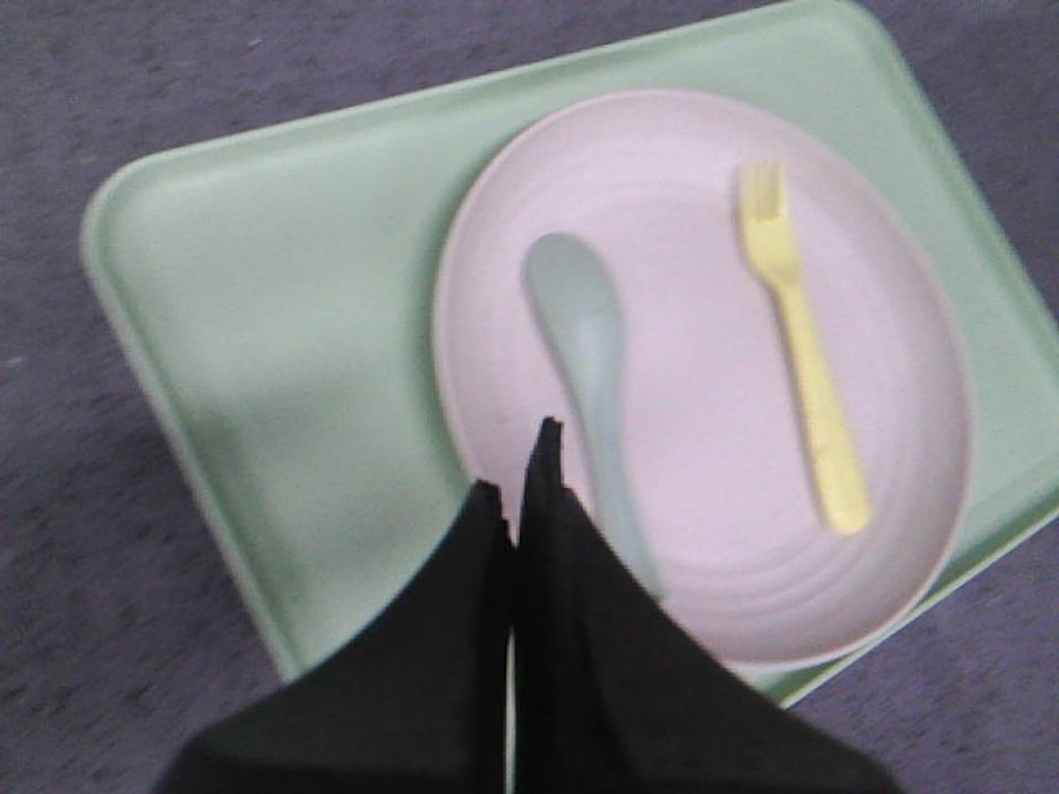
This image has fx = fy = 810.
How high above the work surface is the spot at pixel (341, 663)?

Measured up from the work surface, the spot at pixel (341, 663) is at 20.9 centimetres.

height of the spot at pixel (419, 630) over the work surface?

Measured up from the work surface, the spot at pixel (419, 630) is at 20.5 centimetres.

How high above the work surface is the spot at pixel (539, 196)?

The spot at pixel (539, 196) is 1.7 centimetres above the work surface.

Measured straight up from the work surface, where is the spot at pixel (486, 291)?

Measured up from the work surface, the spot at pixel (486, 291) is at 1.6 centimetres.

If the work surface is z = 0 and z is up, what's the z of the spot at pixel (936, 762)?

Measured up from the work surface, the spot at pixel (936, 762) is at 0.0 centimetres.

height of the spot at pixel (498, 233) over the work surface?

Relative to the work surface, the height of the spot at pixel (498, 233) is 1.9 centimetres.

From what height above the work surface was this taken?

The camera is 28.3 centimetres above the work surface.

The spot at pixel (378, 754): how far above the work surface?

The spot at pixel (378, 754) is 22.5 centimetres above the work surface.

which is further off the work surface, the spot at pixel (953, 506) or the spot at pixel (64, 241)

Of the spot at pixel (953, 506) and the spot at pixel (64, 241), the spot at pixel (953, 506) is higher.

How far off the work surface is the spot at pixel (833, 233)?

The spot at pixel (833, 233) is 1.6 centimetres above the work surface.

